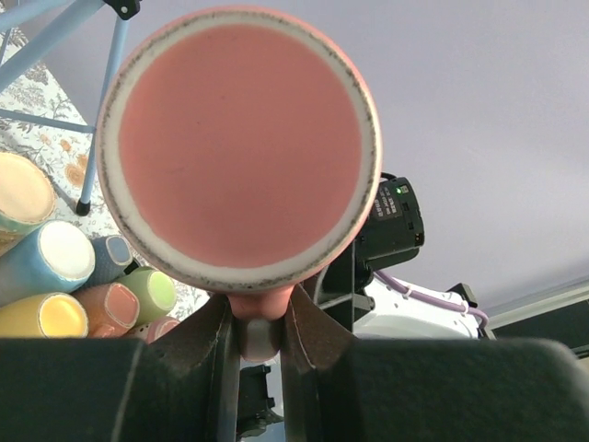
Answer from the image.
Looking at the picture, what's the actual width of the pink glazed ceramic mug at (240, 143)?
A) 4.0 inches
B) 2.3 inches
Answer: B)
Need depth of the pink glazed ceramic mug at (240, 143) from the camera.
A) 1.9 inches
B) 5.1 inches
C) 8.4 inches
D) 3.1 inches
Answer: D)
